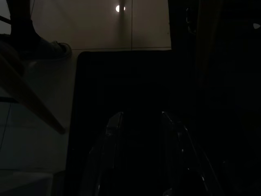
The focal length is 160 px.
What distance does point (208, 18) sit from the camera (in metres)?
0.398

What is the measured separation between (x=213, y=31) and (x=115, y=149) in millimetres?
470

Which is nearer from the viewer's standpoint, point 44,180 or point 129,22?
point 44,180

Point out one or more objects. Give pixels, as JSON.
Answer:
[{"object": "dark mat", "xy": [122, 81]}]

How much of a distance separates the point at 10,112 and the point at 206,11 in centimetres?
95.1

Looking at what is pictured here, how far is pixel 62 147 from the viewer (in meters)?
0.755

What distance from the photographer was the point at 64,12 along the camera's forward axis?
990mm

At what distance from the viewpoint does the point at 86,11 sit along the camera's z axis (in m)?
0.979

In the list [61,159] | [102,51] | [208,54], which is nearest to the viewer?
[208,54]

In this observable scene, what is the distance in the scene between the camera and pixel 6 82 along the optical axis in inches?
15.12

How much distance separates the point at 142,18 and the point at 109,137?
0.979 m

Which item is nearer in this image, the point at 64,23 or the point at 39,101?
the point at 39,101

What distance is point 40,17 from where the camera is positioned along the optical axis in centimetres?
99.2

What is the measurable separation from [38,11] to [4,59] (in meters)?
0.837

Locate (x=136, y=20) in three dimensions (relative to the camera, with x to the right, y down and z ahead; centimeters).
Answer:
(3.0, -44.2, 93.2)

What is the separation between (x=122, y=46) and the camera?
88.8cm

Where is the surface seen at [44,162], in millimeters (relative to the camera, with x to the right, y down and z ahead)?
(-396, 294, 741)

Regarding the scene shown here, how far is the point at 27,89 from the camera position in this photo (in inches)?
17.80
